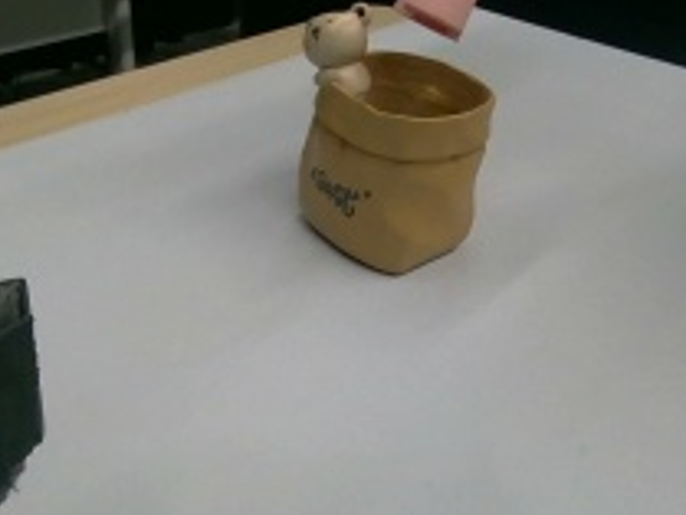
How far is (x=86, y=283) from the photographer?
0.304 m

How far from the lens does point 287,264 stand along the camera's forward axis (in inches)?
12.94

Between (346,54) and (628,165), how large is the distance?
22.8 cm

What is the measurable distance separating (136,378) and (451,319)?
13.2 cm

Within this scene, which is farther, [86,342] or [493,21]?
[493,21]

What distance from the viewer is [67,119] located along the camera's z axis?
0.479 meters

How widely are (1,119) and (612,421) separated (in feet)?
1.368

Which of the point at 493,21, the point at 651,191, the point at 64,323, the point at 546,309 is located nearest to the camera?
the point at 64,323

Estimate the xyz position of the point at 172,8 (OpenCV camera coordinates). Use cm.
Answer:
(-48.1, -70.2, 198.9)

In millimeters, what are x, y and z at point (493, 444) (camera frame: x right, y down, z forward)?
(53, 66, 253)

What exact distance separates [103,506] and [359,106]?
176 mm

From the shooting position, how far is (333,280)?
0.321 m

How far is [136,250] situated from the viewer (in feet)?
1.068

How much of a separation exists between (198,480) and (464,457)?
0.297ft

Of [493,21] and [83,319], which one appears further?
[493,21]

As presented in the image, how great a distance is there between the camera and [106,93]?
0.516 m

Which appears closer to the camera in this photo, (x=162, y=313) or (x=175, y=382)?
(x=175, y=382)

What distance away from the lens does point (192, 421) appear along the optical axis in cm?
24.9

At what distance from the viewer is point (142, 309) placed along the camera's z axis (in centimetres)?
29.3

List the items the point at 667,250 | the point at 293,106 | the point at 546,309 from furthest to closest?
1. the point at 293,106
2. the point at 667,250
3. the point at 546,309

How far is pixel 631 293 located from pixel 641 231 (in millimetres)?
61

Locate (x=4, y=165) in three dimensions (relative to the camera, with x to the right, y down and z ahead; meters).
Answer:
(-0.182, -0.049, 0.377)

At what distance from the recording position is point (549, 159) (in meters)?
0.442
